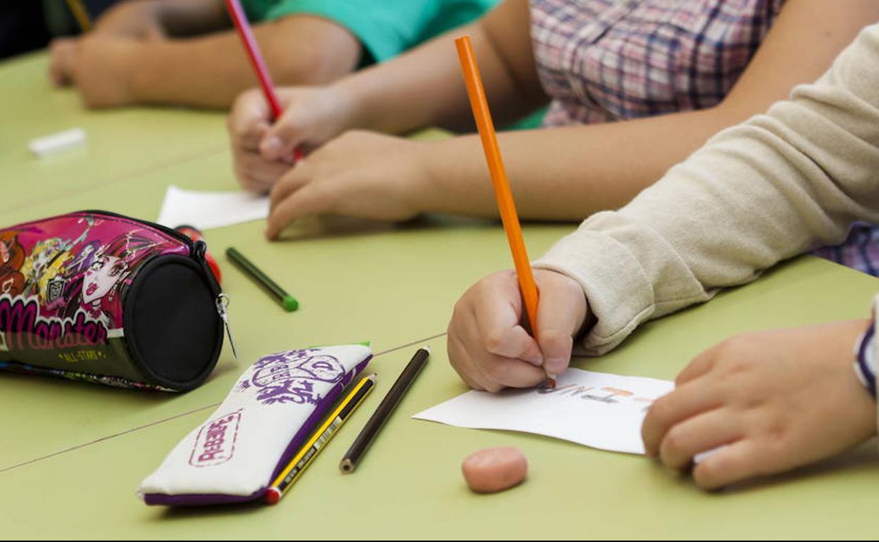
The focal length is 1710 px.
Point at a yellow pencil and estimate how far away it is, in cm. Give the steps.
Location: (319, 439)
Edge pixels: (266, 502), (374, 374)
Size in the image = sqrt((374 - 266)**2 + (502 - 374)**2) = 167 px
Actual size ~ 7.0 cm
Depth = focal length * actual size / size in the image = 1710 * 7.0 / 167 = 71.7 cm
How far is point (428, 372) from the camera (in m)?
0.785
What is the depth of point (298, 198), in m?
1.001
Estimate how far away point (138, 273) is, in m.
0.768
